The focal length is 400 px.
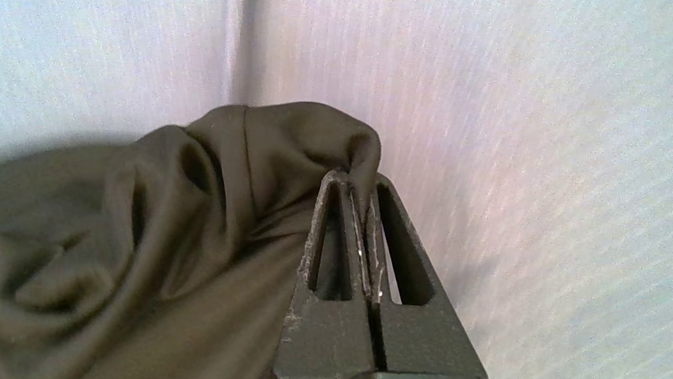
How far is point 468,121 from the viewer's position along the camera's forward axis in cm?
17.0

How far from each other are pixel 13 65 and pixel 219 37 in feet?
0.330

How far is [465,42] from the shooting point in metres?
0.171

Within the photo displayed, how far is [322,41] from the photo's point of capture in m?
0.173

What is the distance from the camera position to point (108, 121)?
6.87 inches

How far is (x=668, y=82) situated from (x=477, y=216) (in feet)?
0.308

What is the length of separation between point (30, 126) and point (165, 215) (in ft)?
0.336

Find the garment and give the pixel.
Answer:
(108,247)

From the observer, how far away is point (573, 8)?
169mm

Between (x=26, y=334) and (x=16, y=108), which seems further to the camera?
(x=16, y=108)

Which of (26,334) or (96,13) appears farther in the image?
(96,13)

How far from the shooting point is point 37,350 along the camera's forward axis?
5.18 inches

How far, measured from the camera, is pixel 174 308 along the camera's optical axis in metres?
0.138

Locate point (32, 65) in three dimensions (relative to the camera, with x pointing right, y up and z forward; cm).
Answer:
(-14.2, 5.8, 17.9)

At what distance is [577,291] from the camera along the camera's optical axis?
0.161 metres

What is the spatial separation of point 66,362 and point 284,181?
3.77 inches

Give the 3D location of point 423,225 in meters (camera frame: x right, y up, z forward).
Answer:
(0.036, -0.015, 0.167)
